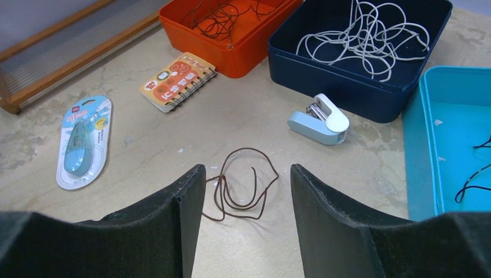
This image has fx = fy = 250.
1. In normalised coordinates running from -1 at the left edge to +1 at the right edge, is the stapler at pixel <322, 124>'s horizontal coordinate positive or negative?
Positive.
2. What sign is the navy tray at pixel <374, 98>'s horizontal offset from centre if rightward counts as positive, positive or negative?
Positive.
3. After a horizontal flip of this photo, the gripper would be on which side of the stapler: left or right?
Right.
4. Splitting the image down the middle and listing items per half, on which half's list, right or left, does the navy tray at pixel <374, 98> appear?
Right.
